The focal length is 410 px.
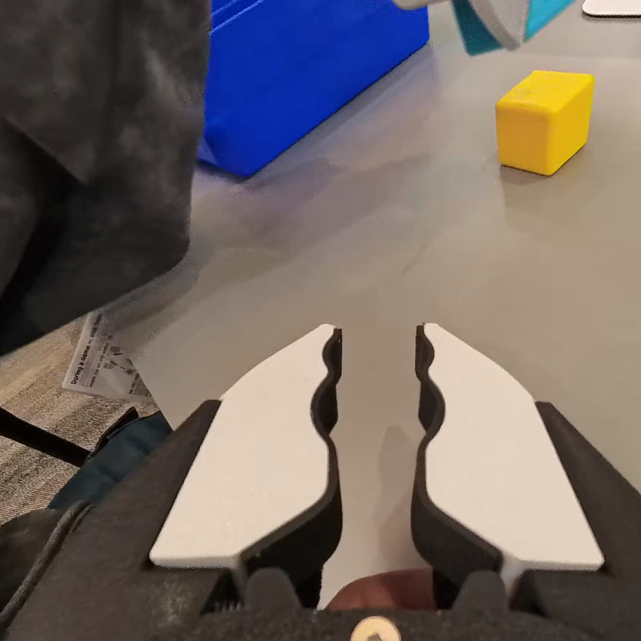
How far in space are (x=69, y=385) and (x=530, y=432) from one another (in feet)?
2.731

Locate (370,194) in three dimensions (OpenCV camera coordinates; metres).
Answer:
(0.041, -0.092, 0.315)

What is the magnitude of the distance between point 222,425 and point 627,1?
500mm

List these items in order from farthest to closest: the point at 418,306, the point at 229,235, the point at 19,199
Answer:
1. the point at 229,235
2. the point at 19,199
3. the point at 418,306

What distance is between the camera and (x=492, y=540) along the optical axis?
58 mm

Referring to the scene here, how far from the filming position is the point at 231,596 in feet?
0.204

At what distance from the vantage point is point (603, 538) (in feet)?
0.184

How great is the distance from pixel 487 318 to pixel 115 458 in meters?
0.377

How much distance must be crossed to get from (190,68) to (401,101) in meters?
0.209

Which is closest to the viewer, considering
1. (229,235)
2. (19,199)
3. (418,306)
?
(418,306)

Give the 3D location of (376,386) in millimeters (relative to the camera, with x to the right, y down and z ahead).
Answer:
(30, 34, 201)

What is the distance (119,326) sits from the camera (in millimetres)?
323

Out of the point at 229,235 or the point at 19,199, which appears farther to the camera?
the point at 229,235

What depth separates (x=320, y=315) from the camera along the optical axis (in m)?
0.251

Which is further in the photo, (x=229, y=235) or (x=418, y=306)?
(x=229, y=235)

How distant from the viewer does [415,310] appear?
0.735 ft

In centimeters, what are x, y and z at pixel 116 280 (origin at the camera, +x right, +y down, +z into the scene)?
(-13.2, -2.4, 30.5)

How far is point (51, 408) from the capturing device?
1.522 meters

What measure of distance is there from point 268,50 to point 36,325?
10.71 inches

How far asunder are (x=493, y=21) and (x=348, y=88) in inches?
10.53

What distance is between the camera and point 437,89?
1.271ft

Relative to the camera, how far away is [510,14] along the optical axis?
18.0 centimetres
